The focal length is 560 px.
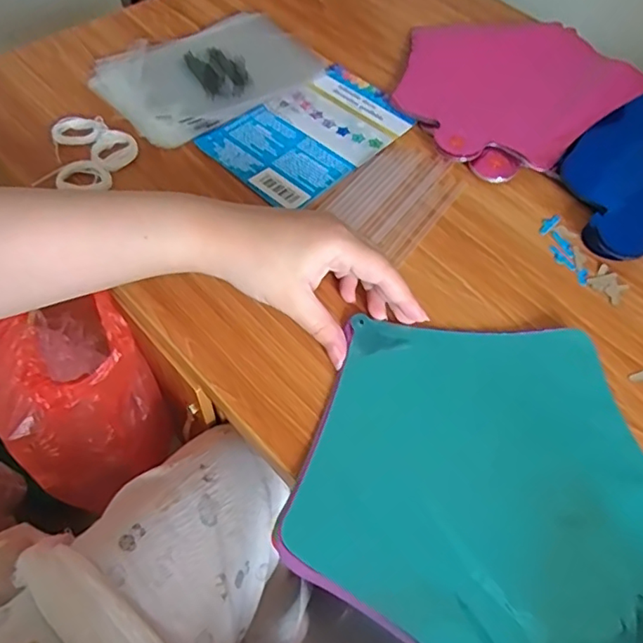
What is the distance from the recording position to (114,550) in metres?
0.51

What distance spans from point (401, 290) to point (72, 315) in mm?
478

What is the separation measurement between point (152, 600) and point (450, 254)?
0.39 metres

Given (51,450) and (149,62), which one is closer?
(149,62)

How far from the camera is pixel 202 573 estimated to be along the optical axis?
1.701 feet

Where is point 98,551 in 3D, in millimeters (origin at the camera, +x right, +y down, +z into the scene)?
(-204, 210, 513)

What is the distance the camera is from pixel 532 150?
50.0 cm

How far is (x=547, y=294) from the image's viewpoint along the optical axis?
0.43 metres

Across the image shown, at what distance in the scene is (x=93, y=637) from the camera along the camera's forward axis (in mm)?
443

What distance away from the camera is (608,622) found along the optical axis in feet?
0.97

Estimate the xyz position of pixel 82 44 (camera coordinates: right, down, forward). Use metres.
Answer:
(-0.234, -0.271, 0.565)

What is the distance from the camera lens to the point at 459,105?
1.736ft

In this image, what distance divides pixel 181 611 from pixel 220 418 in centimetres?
21.0

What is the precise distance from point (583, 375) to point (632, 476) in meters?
0.07

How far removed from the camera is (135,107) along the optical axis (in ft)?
1.75

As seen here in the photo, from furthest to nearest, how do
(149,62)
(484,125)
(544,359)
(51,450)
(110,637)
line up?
(51,450), (149,62), (484,125), (110,637), (544,359)

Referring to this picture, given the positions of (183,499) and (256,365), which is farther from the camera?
(183,499)

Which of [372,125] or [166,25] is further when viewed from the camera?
[166,25]

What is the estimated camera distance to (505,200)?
482 mm

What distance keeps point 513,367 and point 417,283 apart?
0.312ft

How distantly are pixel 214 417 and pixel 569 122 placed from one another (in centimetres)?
46.5

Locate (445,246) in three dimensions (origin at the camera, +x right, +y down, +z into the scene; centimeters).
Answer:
(10.0, -6.0, 45.0)

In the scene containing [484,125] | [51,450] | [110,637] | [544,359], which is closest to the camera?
[544,359]
